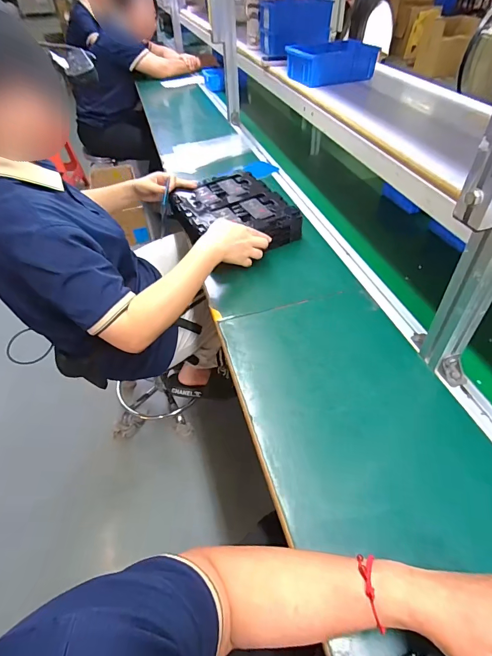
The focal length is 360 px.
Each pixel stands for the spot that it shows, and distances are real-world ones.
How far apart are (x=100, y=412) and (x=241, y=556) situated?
3.805 ft

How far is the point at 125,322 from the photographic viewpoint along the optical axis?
0.638 metres

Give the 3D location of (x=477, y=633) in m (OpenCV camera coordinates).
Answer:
(0.179, 0.237, 0.282)

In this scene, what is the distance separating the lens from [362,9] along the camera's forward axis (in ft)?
5.547

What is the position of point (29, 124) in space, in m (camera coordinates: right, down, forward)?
(-0.350, -0.329, 0.589)

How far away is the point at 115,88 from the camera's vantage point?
192.8 centimetres

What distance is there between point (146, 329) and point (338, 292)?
0.371 metres

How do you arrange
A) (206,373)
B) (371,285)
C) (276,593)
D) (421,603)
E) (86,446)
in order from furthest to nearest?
(86,446) > (206,373) > (371,285) > (276,593) > (421,603)

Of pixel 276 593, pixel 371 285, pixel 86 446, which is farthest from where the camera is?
pixel 86 446

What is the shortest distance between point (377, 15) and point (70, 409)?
2.200 metres

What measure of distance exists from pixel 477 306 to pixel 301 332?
0.268 meters

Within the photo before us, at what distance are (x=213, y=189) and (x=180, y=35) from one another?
1.916 m

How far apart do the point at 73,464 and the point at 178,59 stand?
6.455 feet

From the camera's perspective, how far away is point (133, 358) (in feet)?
2.921

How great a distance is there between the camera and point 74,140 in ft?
7.571

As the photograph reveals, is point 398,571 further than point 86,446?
No

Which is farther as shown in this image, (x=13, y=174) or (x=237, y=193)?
(x=237, y=193)

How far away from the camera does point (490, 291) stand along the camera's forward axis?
18.40 inches

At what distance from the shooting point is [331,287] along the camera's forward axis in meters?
0.725

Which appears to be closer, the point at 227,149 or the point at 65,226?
the point at 65,226

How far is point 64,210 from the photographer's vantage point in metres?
0.628

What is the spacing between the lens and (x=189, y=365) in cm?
120.1

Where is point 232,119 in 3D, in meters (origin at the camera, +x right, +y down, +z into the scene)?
(-0.051, -0.793, 1.386)
